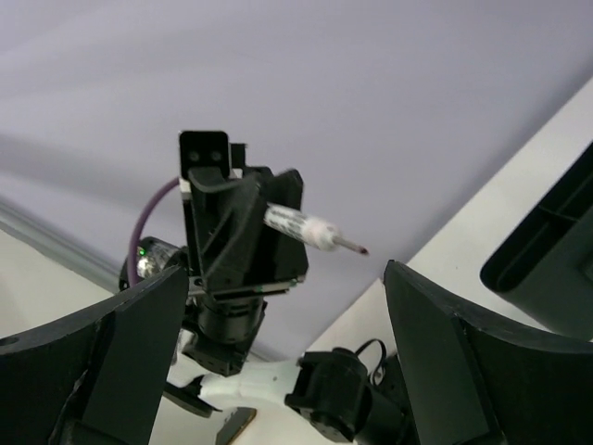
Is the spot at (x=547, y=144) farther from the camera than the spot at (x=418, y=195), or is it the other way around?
the spot at (x=418, y=195)
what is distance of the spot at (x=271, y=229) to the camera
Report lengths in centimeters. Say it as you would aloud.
twenty centimetres
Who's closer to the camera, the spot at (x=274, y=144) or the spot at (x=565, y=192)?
the spot at (x=565, y=192)
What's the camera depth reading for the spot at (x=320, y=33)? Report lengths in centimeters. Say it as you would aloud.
fifty-two centimetres
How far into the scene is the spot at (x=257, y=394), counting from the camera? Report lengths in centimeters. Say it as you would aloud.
forty-four centimetres
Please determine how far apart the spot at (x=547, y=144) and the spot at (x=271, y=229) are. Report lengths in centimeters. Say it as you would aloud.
fifty centimetres
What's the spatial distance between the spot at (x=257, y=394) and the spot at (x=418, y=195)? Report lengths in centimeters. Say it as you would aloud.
forty centimetres
